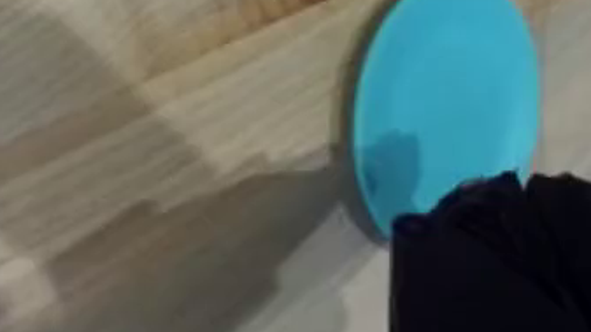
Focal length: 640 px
- Which one is less deep in the scene, the wood grain @ (85,83) or the spot at (479,37)?
(A) the spot at (479,37)
(B) the wood grain @ (85,83)
- B
- depth of the turquoise plate @ (448,92)
(A) 825 millimeters
(B) 138 millimeters
(C) 454 millimeters
(D) 250 millimeters
- D
- Guess how far the spot at (398,55) is from the lens.
(A) 499 millimeters
(B) 229 millimeters
(C) 338 millimeters
(D) 736 millimeters
- B
- Judging from the image, how far is the wood grain @ (85,83) from the spot at (125,252)?
(A) 47 millimeters
(B) 10 millimeters
(C) 22 millimeters
(D) 5 millimeters
- A
